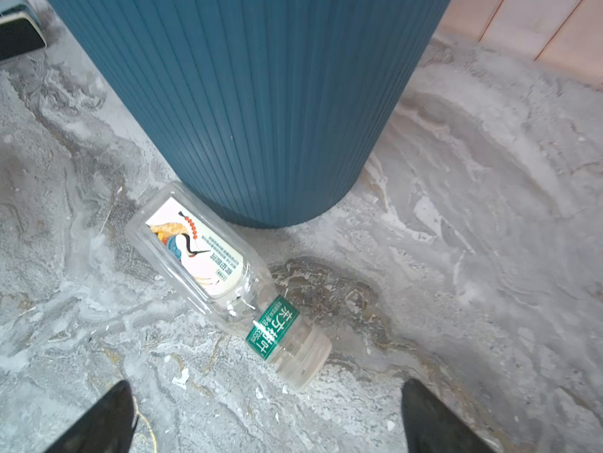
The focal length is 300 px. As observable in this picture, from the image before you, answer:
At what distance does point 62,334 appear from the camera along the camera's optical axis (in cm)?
22.8

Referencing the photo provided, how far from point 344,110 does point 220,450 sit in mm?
224

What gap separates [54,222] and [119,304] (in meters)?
0.109

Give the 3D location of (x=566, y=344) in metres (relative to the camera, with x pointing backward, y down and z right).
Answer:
(-0.249, 0.081, 0.193)

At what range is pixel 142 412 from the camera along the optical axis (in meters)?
0.212

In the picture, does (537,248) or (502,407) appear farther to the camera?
(537,248)

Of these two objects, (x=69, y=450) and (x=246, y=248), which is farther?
(x=246, y=248)

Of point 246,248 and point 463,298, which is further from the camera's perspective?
point 463,298

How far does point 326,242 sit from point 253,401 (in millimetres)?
132

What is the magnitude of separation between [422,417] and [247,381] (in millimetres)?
168

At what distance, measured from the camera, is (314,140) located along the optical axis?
164 millimetres

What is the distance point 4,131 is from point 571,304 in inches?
22.36

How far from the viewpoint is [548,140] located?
1.047 ft

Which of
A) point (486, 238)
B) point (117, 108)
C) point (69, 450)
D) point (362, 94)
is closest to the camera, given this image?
point (69, 450)

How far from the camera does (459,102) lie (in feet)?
1.094

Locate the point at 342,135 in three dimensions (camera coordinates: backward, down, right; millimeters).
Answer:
(-172, -48, 21)

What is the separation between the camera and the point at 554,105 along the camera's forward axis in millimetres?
336

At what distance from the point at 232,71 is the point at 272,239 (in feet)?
0.546

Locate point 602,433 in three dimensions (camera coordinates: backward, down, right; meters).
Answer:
(-0.229, 0.129, 0.199)

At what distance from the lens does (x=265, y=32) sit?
4.01 inches

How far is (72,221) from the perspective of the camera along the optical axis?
265 mm

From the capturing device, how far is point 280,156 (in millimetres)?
170

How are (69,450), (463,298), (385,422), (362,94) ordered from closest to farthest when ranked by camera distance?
1. (69,450)
2. (362,94)
3. (385,422)
4. (463,298)
